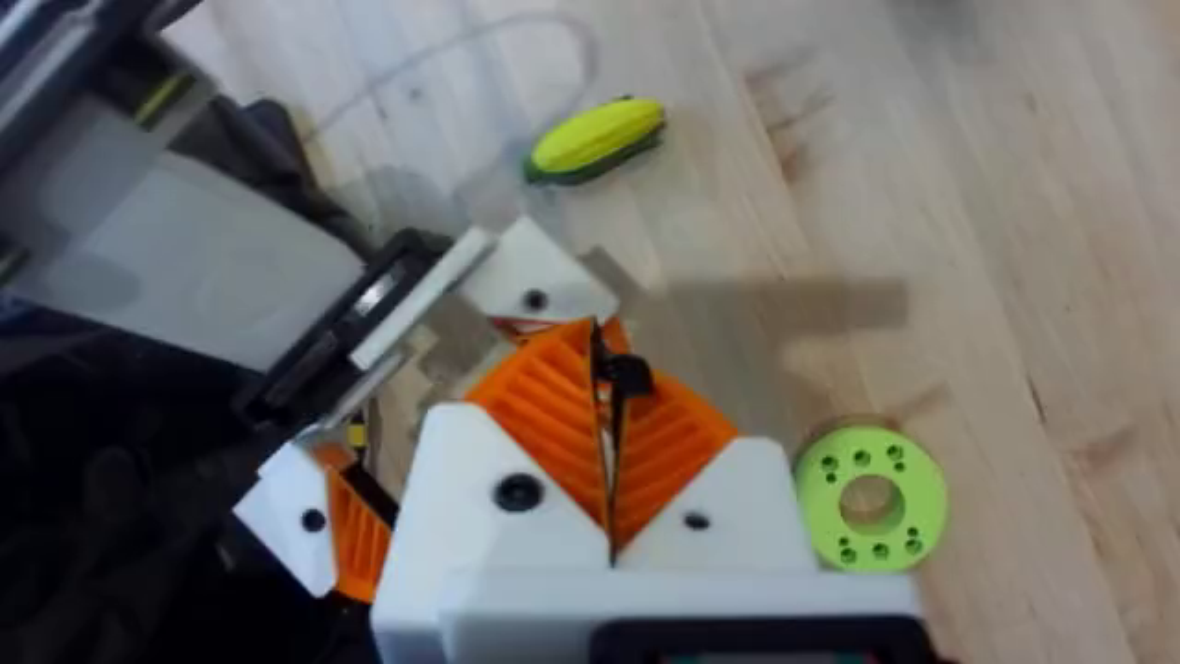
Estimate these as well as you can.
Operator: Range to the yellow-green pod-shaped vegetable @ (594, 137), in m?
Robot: I'd say 0.401 m.
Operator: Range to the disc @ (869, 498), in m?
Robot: I'd say 0.419 m.
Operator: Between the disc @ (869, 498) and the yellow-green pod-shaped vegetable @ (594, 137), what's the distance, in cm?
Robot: My estimate is 27.9 cm.
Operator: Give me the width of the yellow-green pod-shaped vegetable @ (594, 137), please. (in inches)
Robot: That'd be about 1.5 in.
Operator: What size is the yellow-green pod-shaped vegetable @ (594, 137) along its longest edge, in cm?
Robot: close to 9.3 cm
